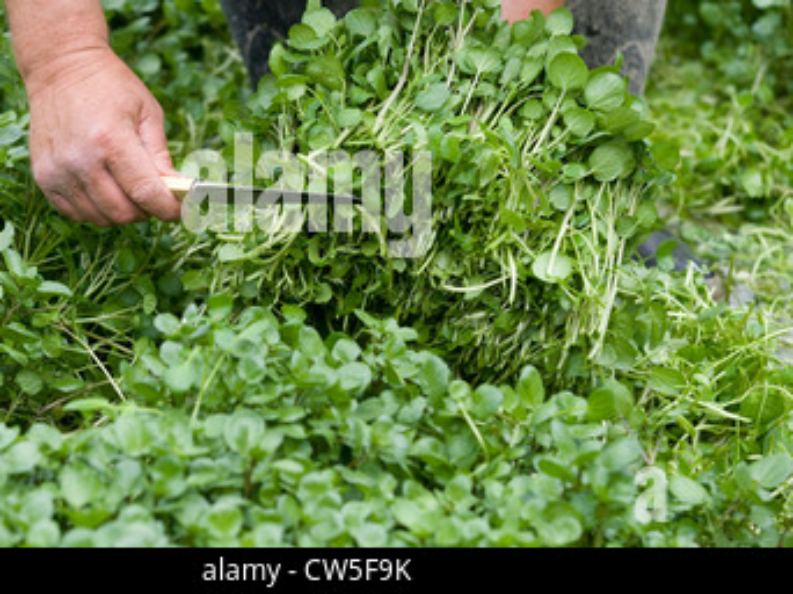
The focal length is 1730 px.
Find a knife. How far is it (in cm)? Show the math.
Position in the image: (249, 191)
Opposite edges: (165, 184), (360, 203)
Size in pixels = √((360 − 165)² + (203 − 184)²) = 196 px
True size ≈ 12.5 cm
Depth = focal length × true size / size in pixels = 1730 × 12.5 / 196 = 110.3 cm
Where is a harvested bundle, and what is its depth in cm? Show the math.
Position in the image: (448, 175)
Opposite edges: (244, 128), (657, 216)
Size in pixels = √((657 − 244)² + (216 − 128)²) = 422 px
True size ≈ 26.8 cm
Depth = focal length × true size / size in pixels = 1730 × 26.8 / 422 = 109.9 cm
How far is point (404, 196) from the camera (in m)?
1.080
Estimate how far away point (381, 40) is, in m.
1.140
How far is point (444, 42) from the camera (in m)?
1.152
